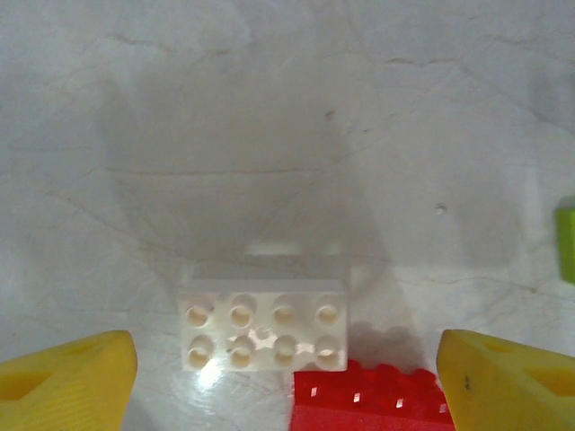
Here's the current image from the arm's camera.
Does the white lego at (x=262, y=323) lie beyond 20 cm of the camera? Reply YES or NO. NO
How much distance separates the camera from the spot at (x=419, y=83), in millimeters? 143 mm
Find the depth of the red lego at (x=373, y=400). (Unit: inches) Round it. 5 in
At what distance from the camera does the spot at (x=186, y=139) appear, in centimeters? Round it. 15 cm
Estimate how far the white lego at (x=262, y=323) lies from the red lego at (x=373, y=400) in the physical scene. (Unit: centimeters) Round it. 5 cm
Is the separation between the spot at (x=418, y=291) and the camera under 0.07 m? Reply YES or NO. NO
